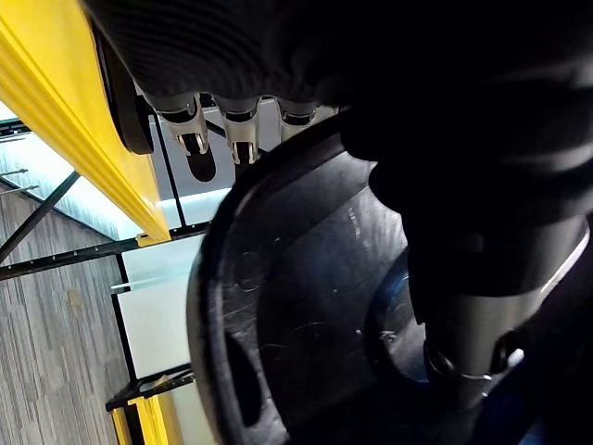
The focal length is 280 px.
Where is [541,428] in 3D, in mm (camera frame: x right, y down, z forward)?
(104, 86, 120)

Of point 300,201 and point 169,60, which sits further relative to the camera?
point 300,201

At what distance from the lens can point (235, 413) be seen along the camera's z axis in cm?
8.4

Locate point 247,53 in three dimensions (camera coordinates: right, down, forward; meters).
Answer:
(-0.013, -0.041, 0.064)

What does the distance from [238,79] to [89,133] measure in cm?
37.0

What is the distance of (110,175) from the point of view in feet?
1.425

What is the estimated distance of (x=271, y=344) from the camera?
0.101 metres

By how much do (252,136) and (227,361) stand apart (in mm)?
91

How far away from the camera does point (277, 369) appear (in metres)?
0.102

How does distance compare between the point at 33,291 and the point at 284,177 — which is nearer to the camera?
the point at 284,177

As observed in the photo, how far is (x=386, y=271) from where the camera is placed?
0.376ft

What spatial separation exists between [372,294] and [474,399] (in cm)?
4.5

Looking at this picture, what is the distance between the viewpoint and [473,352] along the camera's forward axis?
0.249 feet

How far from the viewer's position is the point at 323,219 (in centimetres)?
10.2

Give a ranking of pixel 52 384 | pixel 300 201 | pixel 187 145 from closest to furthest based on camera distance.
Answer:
pixel 300 201
pixel 187 145
pixel 52 384

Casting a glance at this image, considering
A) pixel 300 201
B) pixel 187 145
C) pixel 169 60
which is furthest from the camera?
pixel 187 145

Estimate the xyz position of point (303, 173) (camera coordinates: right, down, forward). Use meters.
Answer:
(0.000, -0.018, 0.090)

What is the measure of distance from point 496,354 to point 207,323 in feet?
0.261

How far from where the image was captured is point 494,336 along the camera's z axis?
0.072m

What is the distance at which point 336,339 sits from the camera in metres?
0.109

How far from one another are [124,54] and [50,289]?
1641 millimetres

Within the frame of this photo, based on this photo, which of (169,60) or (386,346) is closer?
(169,60)

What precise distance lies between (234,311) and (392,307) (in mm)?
65
